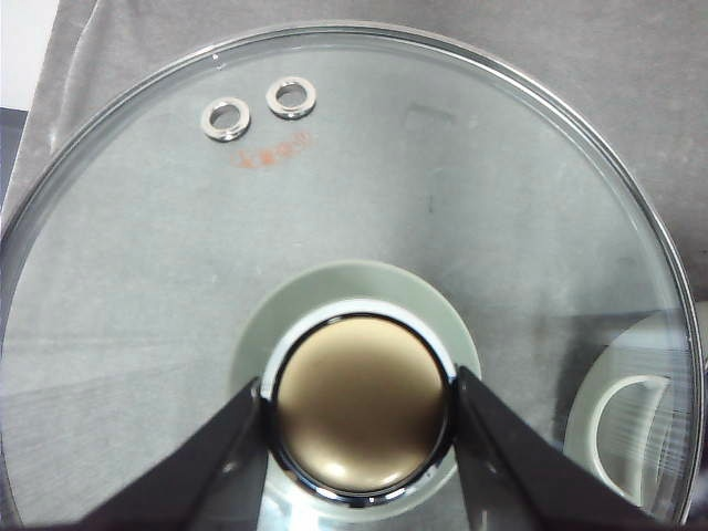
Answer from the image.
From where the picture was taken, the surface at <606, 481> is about 321 mm away.
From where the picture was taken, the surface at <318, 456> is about 106 mm away.
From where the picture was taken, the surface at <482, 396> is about 110 mm away.
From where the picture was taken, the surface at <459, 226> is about 451 mm away.
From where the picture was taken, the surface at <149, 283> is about 419 mm away.
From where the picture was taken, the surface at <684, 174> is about 440 mm away.
